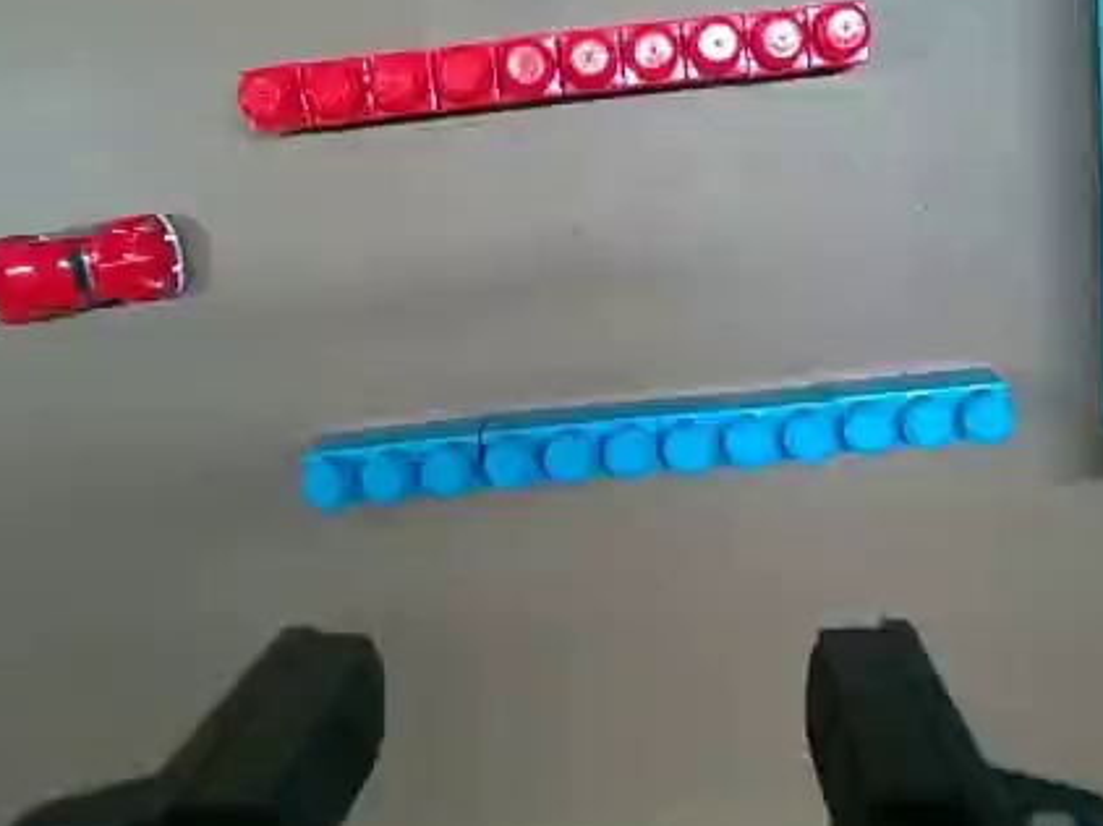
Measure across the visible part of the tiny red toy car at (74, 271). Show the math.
True span ≈ 4.1 cm
Endpoints: (67, 231), (81, 309)
Apparent span = √((81 − 67)² + (309 − 231)²) = 79 px
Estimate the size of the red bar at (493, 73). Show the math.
True span ≈ 31.0 cm
Endpoints: (238, 102), (872, 32)
Apparent span = √((872 − 238)² + (102 − 32)²) = 638 px
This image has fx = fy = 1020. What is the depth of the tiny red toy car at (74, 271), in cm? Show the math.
Distance = focal length × true span / apparent span = 1020 × 4.1 / 79 = 52.9 cm
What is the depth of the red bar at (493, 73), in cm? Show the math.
Distance = focal length × true span / apparent span = 1020 × 31.0 / 638 = 49.6 cm
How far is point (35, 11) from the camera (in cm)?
52.8
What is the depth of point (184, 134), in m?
0.54
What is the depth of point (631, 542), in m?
0.59
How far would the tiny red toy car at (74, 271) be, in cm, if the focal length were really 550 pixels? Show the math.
Distance = focal length × true span / apparent span = 550 × 4.1 / 79 = 28.5 cm
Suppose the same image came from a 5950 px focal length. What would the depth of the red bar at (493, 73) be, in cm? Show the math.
Distance = focal length × true span / apparent span = 5950 × 31.0 / 638 = 289.1 cm
